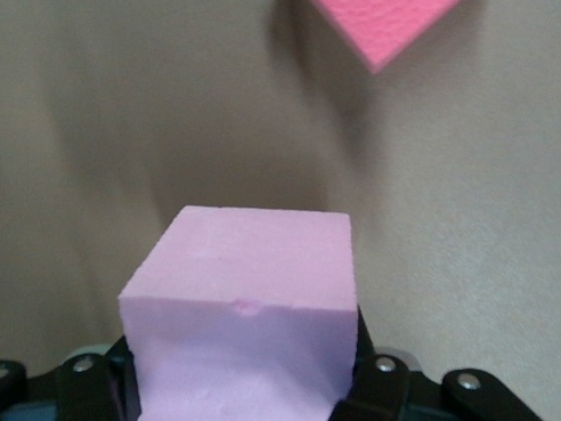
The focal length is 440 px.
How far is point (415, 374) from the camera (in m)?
0.11
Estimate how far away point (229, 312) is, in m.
0.12
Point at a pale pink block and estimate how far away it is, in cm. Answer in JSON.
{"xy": [240, 307], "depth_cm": 11.5}
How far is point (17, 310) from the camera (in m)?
0.23
